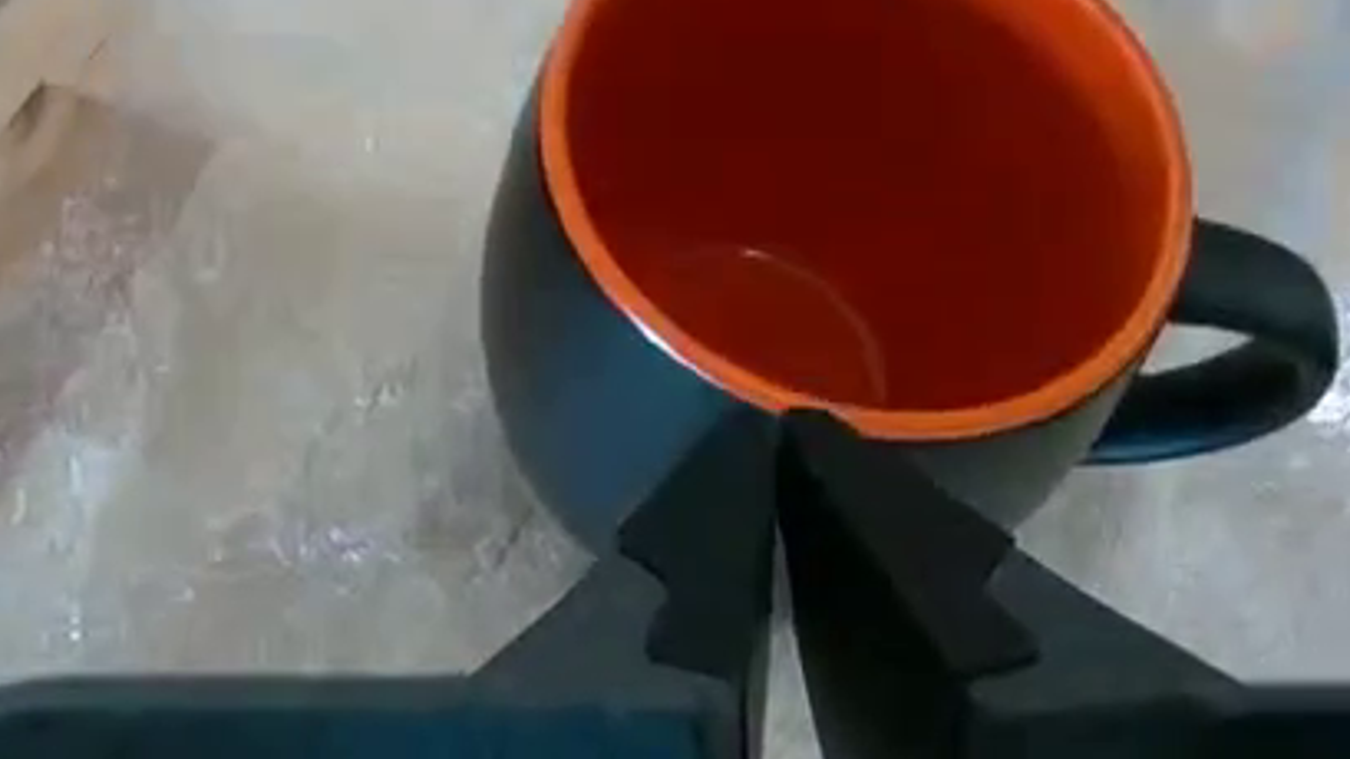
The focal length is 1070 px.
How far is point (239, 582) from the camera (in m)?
0.210
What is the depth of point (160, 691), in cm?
3.5
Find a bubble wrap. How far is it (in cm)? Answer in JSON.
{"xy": [212, 490], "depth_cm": 21.7}
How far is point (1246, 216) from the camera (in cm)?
27.5
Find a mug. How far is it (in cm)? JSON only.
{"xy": [843, 202], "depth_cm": 18.2}
